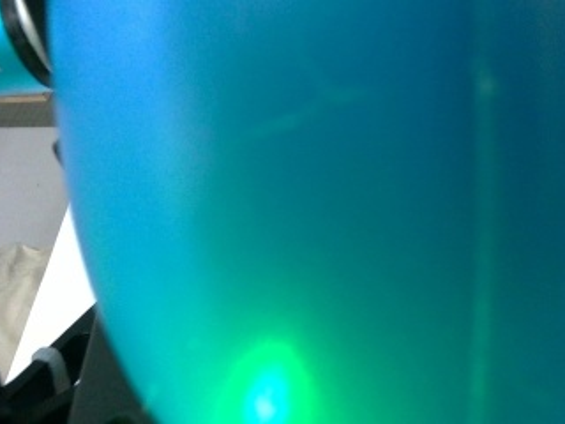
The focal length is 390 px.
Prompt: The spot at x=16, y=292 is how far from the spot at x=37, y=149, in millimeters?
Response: 1232 mm

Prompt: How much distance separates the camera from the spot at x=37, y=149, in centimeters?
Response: 138.2 cm

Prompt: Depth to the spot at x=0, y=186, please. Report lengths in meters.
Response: 1.269 m

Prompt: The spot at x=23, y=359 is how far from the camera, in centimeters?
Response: 20.9 cm

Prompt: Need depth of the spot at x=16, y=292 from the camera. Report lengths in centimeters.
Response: 36.4 cm

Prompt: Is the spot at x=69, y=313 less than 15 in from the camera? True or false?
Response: true

